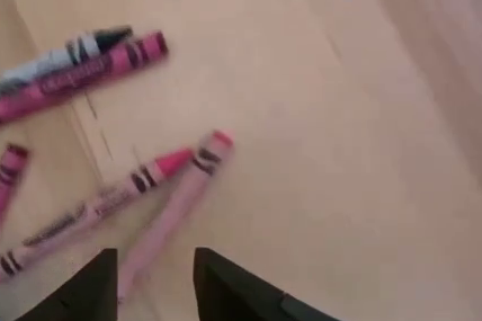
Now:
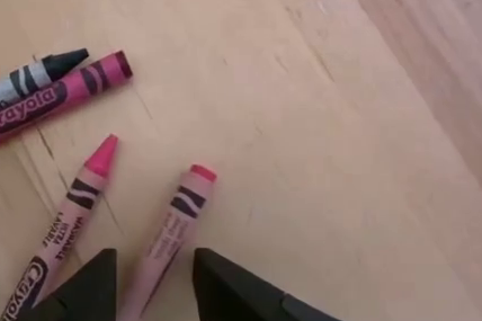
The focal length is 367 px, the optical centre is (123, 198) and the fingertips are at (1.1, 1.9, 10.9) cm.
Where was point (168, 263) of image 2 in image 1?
[184, 211]
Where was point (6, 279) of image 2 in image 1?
[49, 215]
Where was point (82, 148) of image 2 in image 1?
[121, 111]
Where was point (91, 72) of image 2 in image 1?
[134, 48]
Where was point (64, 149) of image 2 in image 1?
[106, 111]
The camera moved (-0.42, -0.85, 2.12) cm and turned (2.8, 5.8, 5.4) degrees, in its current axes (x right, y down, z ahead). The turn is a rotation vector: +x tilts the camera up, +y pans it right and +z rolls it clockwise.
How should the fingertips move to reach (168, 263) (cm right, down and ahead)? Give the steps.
Same point in image 1: (184, 211)
Lens distortion: small
With the camera's turn undone = (184, 211) rotated by (-2.8, -5.8, -5.4) degrees = (148, 225)
Shift in y = 225 - 263 = -38 px
Pixels from centre = 225 - 198 = 27 px
Depth = (focal length × move down - pixels from centre × move ahead) / shift = (367 × (-0.85) - 27 × 2.12) / (-38) = (-311.95 - 57.24) / (-38) = -369.19 / (-38) = 9.7 cm
Right of the camera = (x - centre x) × depth / focal length = (168 - 123) × 9.7 / 367 = 1.2 cm
Down from the camera = (y - centre y) × depth / focal length = (263 - 198) × 9.7 / 367 = 1.7 cm
Offset = (right, down, depth) - fingertips = (1.2, 1.7, 9.7) - (1.1, 1.9, 10.9) = (0.1, -0.2, -1.2) cm
If I closed now, would that point be between the fingertips? yes
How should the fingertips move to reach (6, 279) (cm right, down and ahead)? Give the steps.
Same point in image 1: (49, 215)
Lens distortion: small
With the camera's turn undone = (49, 215) rotated by (-2.8, -5.8, -5.4) degrees = (12, 243)
Shift in y = 243 - 279 = -36 px
Pixels from centre = 243 - 198 = 45 px
Depth = (focal length × move down - pixels from centre × move ahead) / shift = (367 × (-0.85) - 45 × 2.12) / (-36) = (-311.95 - 95.4) / (-36) = -407.35 / (-36) = 11.3 cm
Right of the camera = (x - centre x) × depth / focal length = (6 - 123) × 11.3 / 367 = -3.6 cm
Down from the camera = (y - centre y) × depth / focal length = (279 - 198) × 11.3 / 367 = 2.5 cm
Offset = (right, down, depth) - fingertips = (-3.6, 2.5, 11.3) - (1.1, 1.9, 10.9) = (-4.7, 0.6, 0.4) cm
If I closed now, would that point be between the fingertips? maybe
